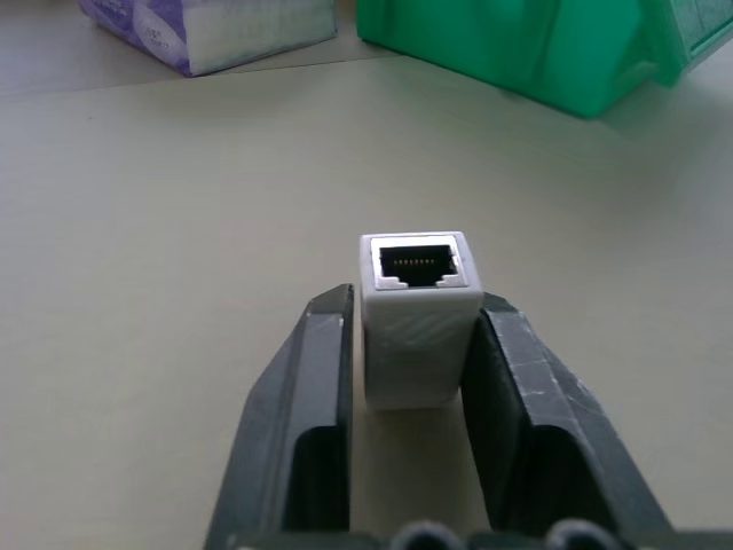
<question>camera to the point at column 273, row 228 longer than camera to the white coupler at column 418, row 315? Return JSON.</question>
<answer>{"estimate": true}</answer>
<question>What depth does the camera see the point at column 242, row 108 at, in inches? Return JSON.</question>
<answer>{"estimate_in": 7.7}</answer>
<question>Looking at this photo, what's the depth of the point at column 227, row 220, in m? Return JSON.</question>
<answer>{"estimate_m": 0.142}</answer>
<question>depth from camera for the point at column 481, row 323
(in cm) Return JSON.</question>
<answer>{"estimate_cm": 7.7}</answer>
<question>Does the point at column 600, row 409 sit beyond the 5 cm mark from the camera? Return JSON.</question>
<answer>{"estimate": true}</answer>
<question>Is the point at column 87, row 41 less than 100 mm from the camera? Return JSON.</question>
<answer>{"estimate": false}</answer>
